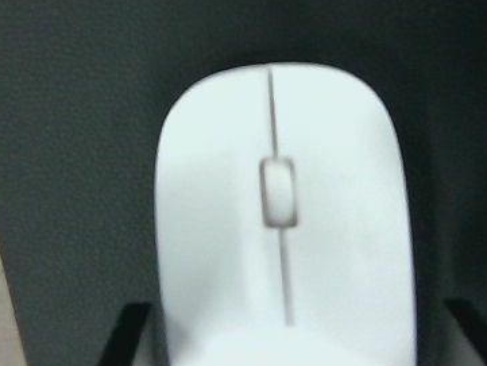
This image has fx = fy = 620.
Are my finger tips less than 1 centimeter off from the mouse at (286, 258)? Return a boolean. False
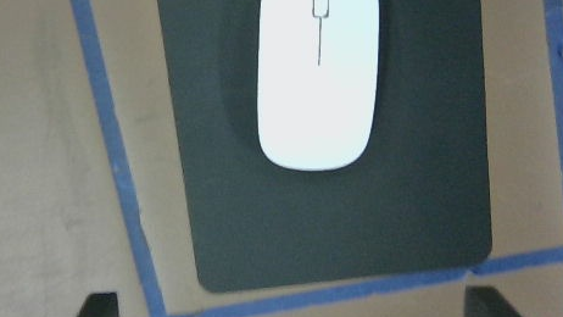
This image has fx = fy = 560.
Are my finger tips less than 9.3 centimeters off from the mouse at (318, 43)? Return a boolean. False
